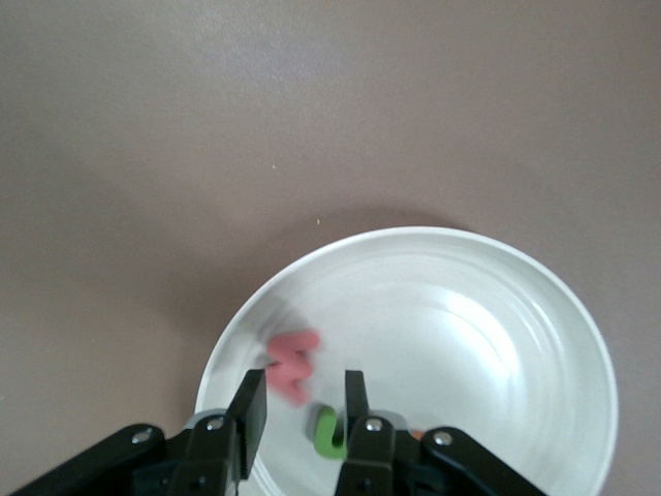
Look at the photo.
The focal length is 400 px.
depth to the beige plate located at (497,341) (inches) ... 7.8
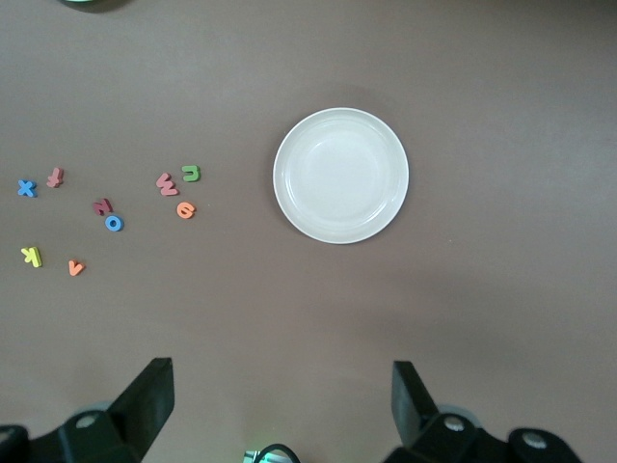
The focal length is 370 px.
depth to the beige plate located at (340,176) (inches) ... 22.3
